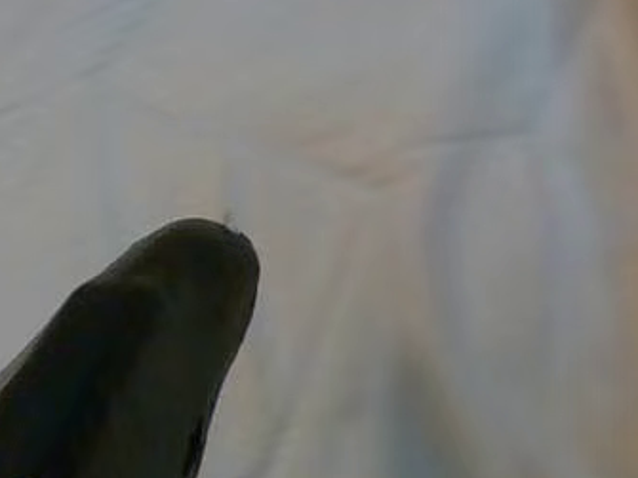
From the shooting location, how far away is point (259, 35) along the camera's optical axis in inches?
7.96

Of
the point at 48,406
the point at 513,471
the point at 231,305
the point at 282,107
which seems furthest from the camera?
the point at 282,107

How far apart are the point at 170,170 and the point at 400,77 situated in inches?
2.35

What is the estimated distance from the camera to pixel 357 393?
15.6cm

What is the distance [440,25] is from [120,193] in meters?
0.09

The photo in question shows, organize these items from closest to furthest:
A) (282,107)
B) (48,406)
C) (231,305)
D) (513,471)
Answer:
(48,406)
(231,305)
(513,471)
(282,107)

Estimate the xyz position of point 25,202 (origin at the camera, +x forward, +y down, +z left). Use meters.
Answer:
(0.205, -0.009, 0.072)

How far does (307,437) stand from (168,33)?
0.390 feet

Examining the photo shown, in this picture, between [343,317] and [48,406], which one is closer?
[48,406]

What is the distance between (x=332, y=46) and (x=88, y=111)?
0.07 m

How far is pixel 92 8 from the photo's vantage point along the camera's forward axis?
0.23 m

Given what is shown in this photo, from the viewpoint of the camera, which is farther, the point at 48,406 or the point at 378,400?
the point at 378,400

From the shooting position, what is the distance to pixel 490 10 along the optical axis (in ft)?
0.58

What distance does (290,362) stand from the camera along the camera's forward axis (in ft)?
0.53

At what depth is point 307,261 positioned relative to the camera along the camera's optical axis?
169 mm

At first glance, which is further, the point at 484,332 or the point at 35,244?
the point at 35,244

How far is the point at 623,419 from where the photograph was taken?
0.14 meters

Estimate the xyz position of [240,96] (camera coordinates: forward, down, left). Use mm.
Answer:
(195, -35, 19)

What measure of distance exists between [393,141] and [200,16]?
75 mm

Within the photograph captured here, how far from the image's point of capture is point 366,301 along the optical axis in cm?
16.1

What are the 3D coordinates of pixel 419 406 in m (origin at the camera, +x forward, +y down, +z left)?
(0.152, 0.033, -0.020)

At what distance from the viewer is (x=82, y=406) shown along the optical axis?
66 mm

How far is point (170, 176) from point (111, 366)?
126mm
